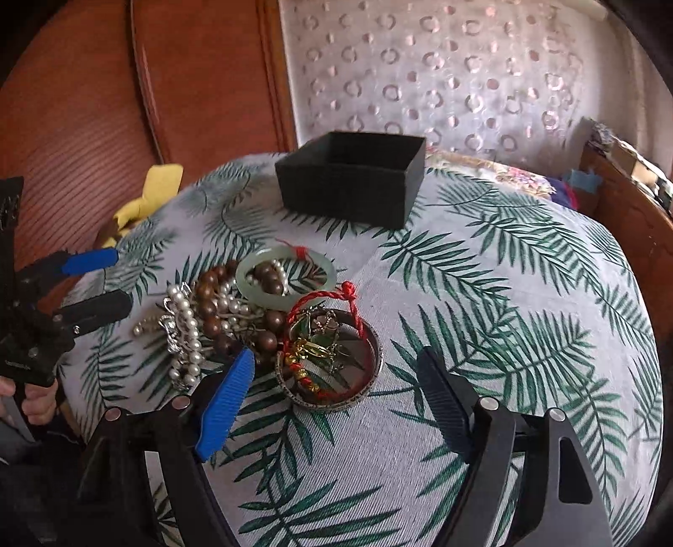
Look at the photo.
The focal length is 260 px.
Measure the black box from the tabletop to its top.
5.7 centimeters
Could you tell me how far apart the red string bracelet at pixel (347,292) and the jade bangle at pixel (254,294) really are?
5.9 centimeters
